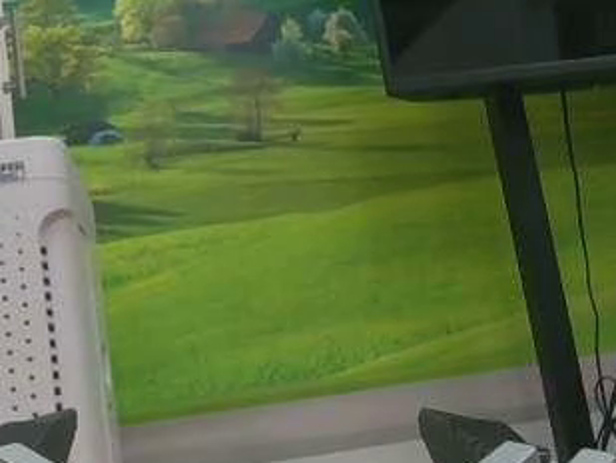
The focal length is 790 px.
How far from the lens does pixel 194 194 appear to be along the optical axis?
122.6cm

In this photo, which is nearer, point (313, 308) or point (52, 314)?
point (52, 314)

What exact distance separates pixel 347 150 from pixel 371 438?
44.7cm

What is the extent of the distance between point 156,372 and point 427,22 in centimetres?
62.5

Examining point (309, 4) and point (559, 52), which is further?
point (309, 4)

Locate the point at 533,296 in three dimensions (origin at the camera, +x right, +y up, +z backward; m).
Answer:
(0.309, -0.091, -1.136)

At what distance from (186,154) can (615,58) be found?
0.619m

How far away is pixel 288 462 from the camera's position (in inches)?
46.03

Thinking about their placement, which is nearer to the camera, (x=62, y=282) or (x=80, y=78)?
(x=62, y=282)

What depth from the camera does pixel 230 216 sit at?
4.027 ft

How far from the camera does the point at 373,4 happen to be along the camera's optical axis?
3.393 ft

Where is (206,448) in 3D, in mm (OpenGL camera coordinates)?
(-152, -323, -1155)

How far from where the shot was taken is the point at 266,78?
127.9 cm

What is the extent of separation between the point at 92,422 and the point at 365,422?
0.592m

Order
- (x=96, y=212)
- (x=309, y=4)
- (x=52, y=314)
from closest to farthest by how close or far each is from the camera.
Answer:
(x=52, y=314) < (x=96, y=212) < (x=309, y=4)

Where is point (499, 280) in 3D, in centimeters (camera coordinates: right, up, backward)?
(29.4, -7.7, -127.0)

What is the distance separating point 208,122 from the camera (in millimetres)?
1251

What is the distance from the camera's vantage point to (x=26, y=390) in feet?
2.125

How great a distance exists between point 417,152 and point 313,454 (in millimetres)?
499

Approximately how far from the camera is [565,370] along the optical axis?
1.114 meters

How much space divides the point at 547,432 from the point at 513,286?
0.733 ft

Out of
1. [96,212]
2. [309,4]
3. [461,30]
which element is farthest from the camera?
[309,4]

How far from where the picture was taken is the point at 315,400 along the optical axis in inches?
46.95
